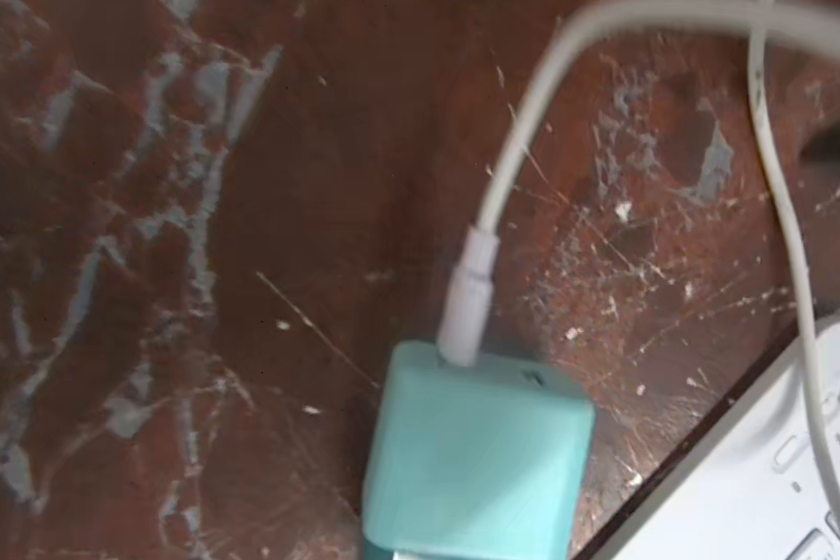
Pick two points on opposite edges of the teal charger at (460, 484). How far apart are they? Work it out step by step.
Actual size ~ 4.1 cm
Endpoints: (366, 465), (575, 509)
Apparent size = sqrt((575 - 366)**2 + (509 - 465)**2) = 214 px
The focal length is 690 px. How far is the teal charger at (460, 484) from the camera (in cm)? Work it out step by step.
Depth = focal length * actual size / apparent size = 690 * 4.1 / 214 = 13.2 cm
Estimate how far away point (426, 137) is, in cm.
15.4
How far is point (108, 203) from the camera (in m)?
0.142
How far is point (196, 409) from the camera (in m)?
0.148
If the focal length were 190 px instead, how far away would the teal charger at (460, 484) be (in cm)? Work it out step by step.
Depth = focal length * actual size / apparent size = 190 * 4.1 / 214 = 3.6 cm
